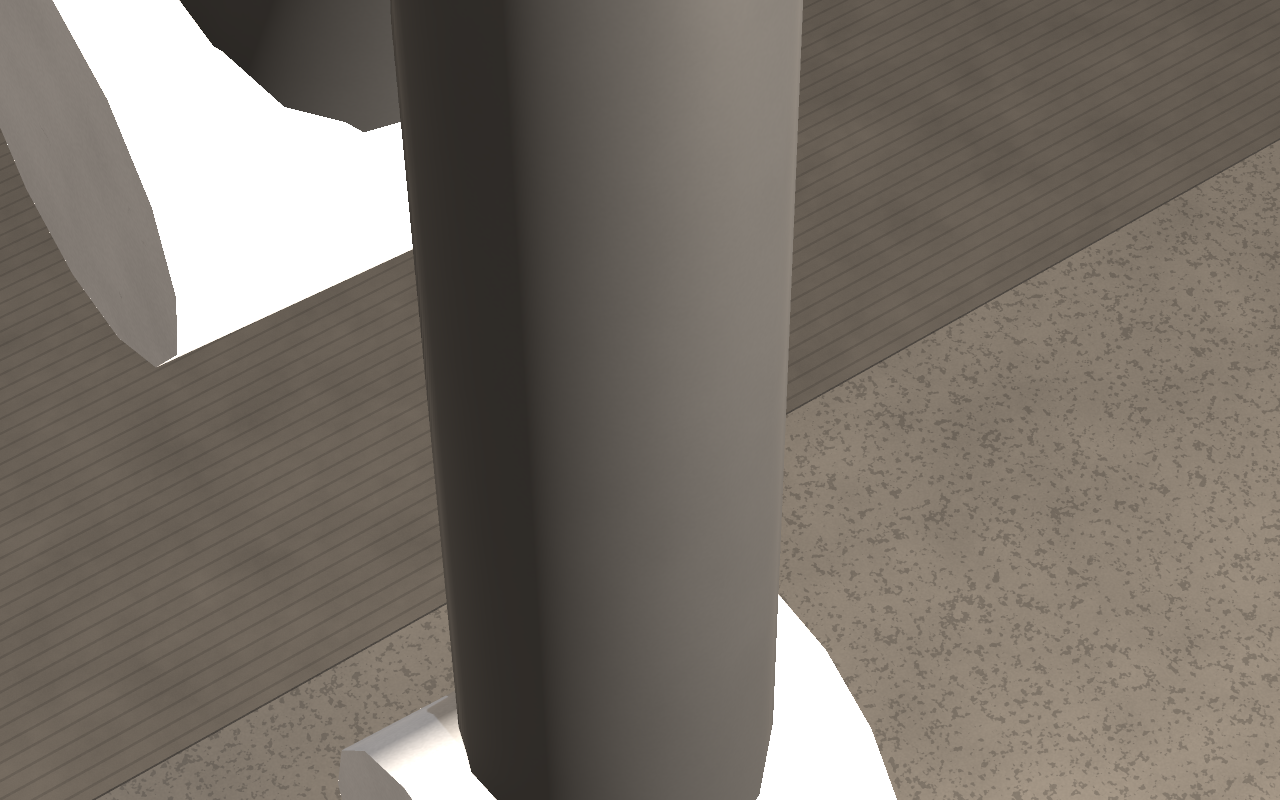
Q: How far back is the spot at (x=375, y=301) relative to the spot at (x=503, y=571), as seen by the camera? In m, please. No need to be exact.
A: 1.6 m.
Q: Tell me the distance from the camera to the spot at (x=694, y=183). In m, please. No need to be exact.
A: 0.5 m.
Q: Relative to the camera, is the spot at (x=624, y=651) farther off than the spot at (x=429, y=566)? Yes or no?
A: No.
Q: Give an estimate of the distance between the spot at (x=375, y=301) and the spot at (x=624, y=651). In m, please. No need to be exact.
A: 1.6 m.
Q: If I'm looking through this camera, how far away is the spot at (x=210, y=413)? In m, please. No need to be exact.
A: 2.1 m.
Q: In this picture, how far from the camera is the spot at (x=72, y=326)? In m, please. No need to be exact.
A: 2.1 m.
